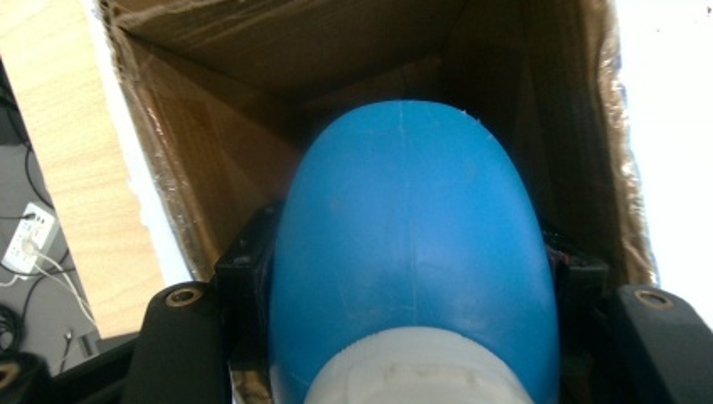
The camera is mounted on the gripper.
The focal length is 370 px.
Work out whether the surface at (21,95) or the surface at (617,339) is the more distant one. -> the surface at (21,95)
Give the depth of the surface at (242,251) relative to the camera. -> Its depth is about 7.7 centimeters.
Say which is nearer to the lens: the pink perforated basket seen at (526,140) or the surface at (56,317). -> There isn't a pink perforated basket in this view.
